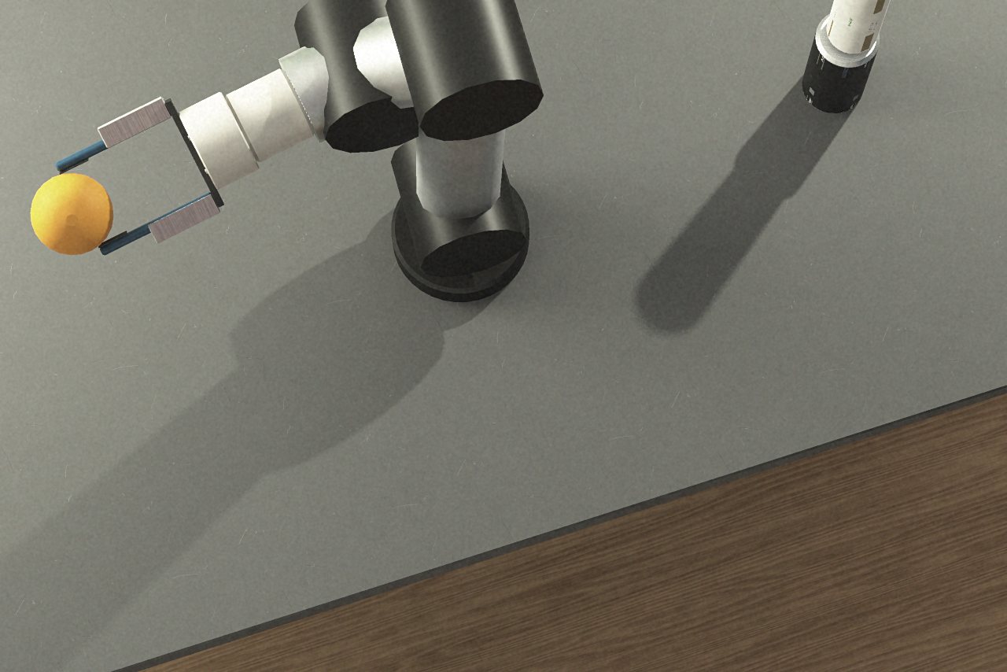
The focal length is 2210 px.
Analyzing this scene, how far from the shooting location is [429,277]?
227.5 cm

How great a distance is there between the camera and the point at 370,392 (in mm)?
2272

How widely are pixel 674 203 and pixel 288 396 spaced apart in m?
0.456

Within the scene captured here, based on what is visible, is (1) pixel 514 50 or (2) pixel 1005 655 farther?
(2) pixel 1005 655

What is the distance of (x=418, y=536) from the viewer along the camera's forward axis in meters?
2.223

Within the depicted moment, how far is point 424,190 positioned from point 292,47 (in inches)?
13.79

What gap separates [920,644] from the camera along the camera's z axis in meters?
3.089

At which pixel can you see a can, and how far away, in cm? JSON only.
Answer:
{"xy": [835, 74], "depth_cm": 227.6}

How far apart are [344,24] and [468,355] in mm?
443

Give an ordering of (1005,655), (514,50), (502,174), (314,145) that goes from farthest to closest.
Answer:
(1005,655), (314,145), (502,174), (514,50)

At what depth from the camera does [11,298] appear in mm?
2308

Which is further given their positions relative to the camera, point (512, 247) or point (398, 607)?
point (398, 607)

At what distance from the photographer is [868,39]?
2.226 m

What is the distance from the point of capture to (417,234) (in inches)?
86.22

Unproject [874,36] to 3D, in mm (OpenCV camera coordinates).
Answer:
(375, -302, 2229)

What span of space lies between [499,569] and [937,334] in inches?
39.82

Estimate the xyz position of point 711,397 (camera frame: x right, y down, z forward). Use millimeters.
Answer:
(214, 63, 2268)

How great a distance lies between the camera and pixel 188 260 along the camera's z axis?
2320 mm
